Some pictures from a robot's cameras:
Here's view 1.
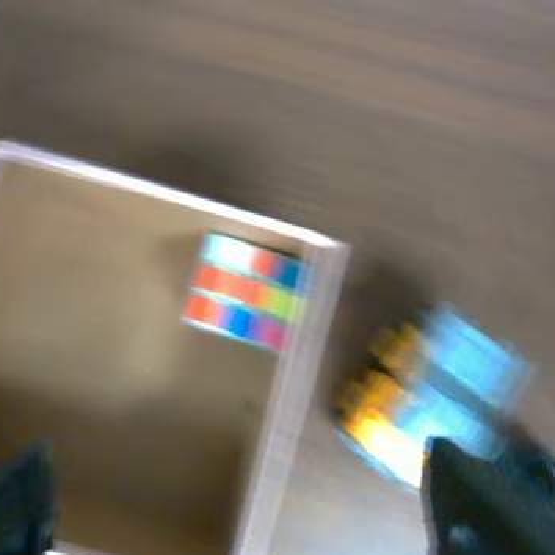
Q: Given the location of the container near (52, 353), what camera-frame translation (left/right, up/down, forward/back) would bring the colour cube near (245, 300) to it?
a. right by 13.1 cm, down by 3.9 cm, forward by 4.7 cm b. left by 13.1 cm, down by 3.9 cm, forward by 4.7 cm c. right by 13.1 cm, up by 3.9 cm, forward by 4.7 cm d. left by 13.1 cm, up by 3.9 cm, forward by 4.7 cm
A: b
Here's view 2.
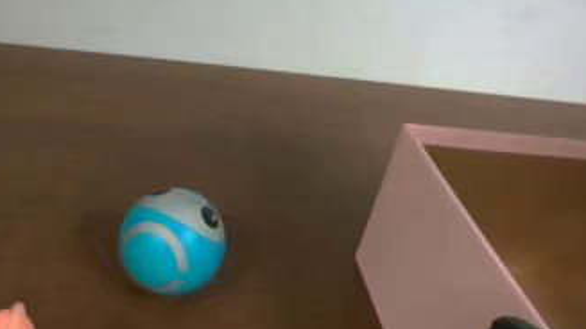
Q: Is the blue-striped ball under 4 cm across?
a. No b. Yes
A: a
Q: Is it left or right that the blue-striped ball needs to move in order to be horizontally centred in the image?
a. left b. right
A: b
